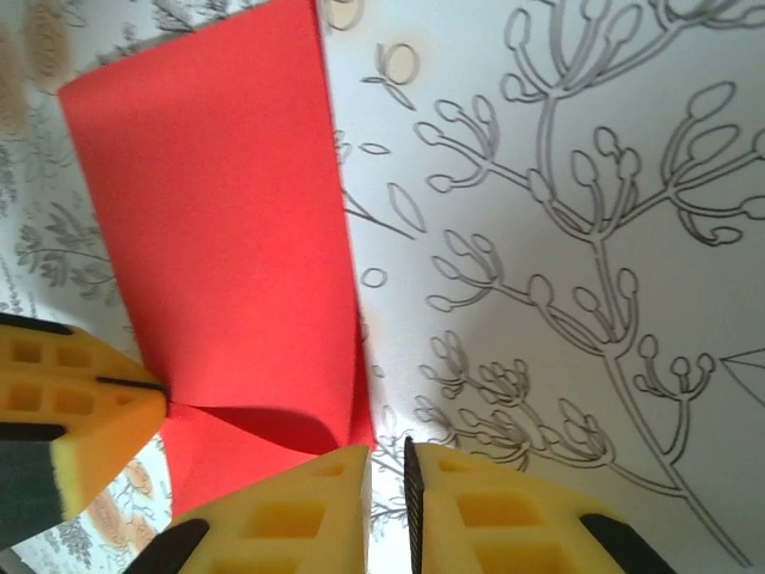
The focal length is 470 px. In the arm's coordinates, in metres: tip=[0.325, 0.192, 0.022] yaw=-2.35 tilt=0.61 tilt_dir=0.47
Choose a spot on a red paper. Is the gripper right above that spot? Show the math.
Red paper: at (203, 132)
Where the gripper would land: (421, 435)
Error right in the image ≈ -0.061 m
Error up in the image ≈ 0.066 m
Image right, in the arm's axes = (cos(yaw), sin(yaw)) = (cos(-2.35), sin(-2.35)) = (-0.703, -0.711)
Image up, in the arm's axes = (-sin(yaw), cos(yaw)) = (0.711, -0.703)
Move = error right × image right + error up × image up = -0.061 × (-0.703, -0.711) + 0.066 × (0.711, -0.703) = (0.090, -0.003) m
New position = tip + move = (0.325, 0.192) + (0.090, -0.003) = (0.415, 0.189) m
Length of the move = √(0.090² + (-0.003)²) = 0.090 m
Lined up (within 0.02 m)? 0.090 ≥ 0.02, so no
